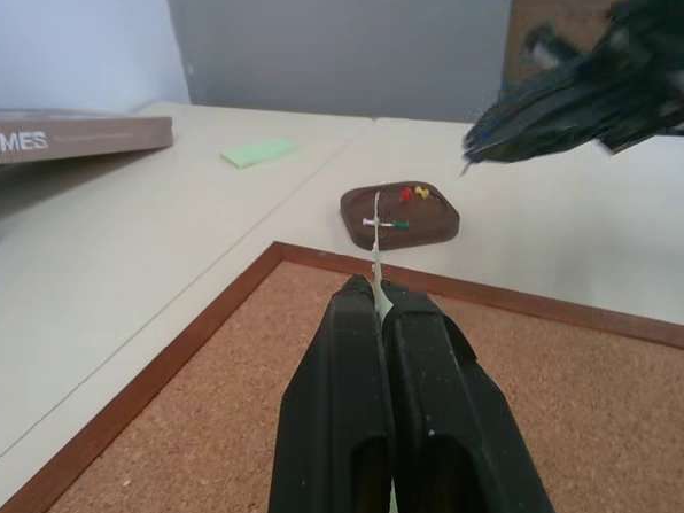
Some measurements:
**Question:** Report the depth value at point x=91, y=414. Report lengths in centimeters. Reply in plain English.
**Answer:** The estimated depth of point x=91, y=414 from the camera is 23.2 centimeters.

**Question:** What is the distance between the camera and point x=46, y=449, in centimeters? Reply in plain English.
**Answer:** Point x=46, y=449 sits 21.7 centimeters from the camera.

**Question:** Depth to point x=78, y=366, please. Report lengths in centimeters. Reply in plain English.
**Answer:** In this image, the depth of point x=78, y=366 is roughly 26.1 centimeters.

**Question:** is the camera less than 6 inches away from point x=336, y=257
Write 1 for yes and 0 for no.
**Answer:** 0

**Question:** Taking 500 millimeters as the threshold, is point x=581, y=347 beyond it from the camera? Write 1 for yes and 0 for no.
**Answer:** 0

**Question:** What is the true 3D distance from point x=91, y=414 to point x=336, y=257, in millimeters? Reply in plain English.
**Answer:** The distance of point x=91, y=414 from point x=336, y=257 is about 174 millimeters.

